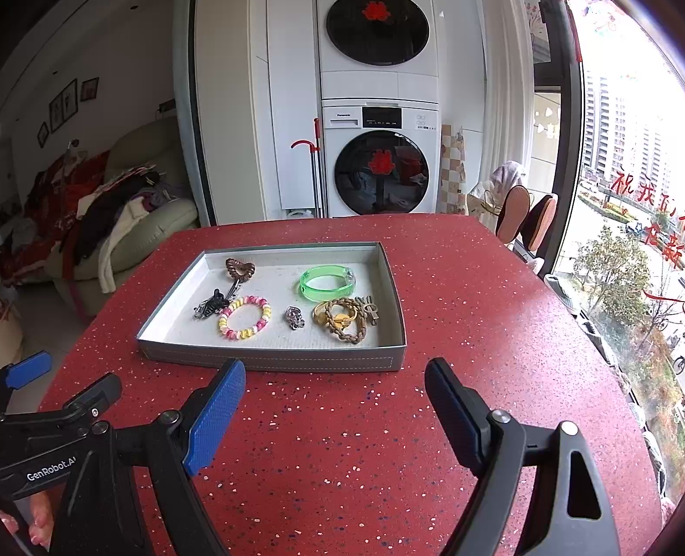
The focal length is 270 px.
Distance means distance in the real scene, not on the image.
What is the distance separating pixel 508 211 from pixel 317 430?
98.2 cm

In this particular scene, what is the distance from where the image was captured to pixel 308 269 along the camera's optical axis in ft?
1.33

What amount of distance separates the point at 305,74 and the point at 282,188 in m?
0.66

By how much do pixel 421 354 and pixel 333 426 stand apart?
0.12 metres

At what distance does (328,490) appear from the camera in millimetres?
150

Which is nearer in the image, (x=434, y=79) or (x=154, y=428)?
(x=154, y=428)

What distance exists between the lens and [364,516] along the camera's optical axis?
13.2 centimetres

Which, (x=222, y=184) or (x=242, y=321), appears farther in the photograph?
(x=222, y=184)

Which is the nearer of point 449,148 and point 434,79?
point 434,79

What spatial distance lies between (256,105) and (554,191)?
135.2 centimetres

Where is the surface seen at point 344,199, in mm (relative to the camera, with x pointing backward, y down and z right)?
(-1399, -422, 10)

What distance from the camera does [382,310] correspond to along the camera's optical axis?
1.047ft

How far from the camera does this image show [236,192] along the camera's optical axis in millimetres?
1113

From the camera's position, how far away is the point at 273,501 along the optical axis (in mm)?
140

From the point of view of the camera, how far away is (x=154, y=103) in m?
1.44

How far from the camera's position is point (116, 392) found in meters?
0.11

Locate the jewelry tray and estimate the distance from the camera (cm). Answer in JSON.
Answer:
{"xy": [271, 358], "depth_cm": 23.3}

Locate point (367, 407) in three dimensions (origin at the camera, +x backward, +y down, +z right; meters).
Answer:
(-0.213, 0.112, 0.022)
